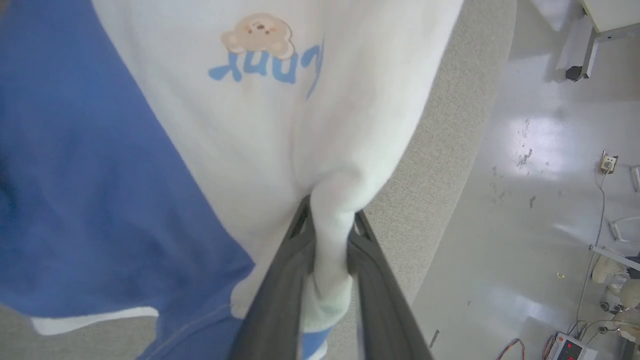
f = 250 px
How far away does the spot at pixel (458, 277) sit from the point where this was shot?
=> approximately 90.5cm
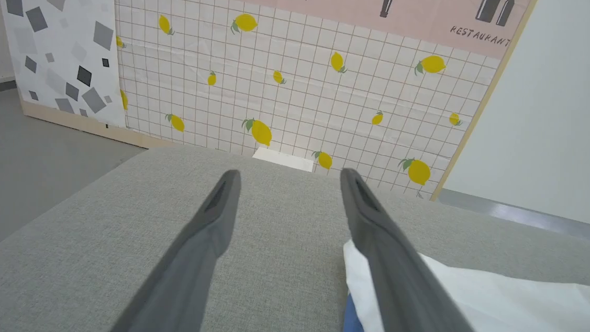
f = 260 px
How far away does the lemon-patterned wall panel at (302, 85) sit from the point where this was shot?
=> approximately 88.6cm
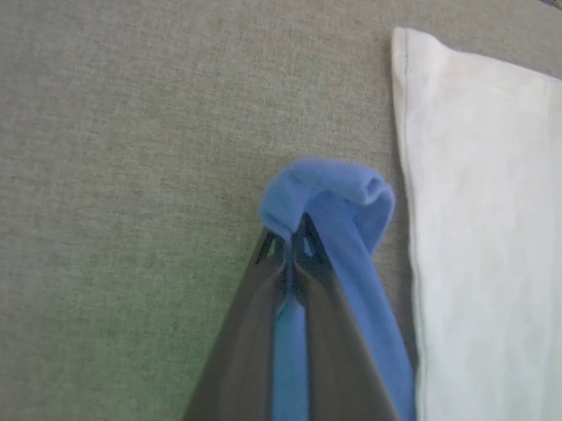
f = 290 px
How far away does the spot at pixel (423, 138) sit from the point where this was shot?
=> approximately 12.5cm
